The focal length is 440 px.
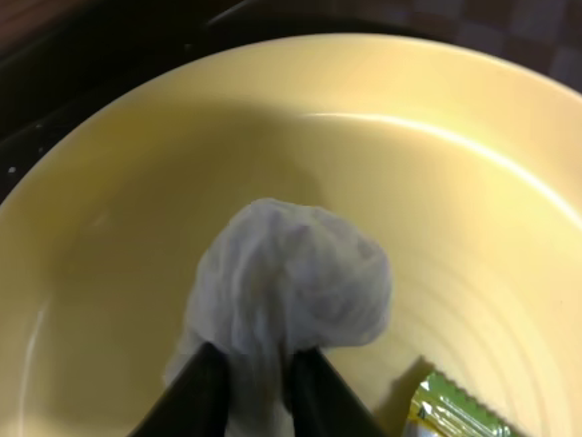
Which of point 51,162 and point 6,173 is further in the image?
point 6,173

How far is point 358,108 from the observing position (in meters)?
0.10

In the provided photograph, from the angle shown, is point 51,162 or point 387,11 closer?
point 51,162

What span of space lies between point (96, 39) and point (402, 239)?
0.10 m

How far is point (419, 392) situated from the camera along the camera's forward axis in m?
0.11

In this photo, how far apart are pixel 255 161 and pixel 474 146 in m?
0.05

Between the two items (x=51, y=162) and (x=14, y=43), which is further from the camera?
(x=14, y=43)

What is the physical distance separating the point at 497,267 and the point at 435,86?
4.7 centimetres

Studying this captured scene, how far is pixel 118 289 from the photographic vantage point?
0.11 m

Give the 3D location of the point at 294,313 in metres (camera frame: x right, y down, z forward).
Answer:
(0.000, 0.019, 0.089)

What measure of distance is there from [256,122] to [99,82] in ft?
0.16

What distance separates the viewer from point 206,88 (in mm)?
93

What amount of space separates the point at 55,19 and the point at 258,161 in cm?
7.2

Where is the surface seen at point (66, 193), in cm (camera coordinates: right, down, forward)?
(-5.2, -0.6, 9.5)

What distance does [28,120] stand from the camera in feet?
0.37

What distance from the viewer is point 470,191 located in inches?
4.15

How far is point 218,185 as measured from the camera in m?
0.11

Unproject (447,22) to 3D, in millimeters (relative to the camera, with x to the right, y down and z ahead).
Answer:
(41, -51, 115)

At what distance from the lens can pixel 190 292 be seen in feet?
0.36

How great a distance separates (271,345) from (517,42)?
0.322 ft

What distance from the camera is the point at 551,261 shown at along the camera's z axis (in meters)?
0.11
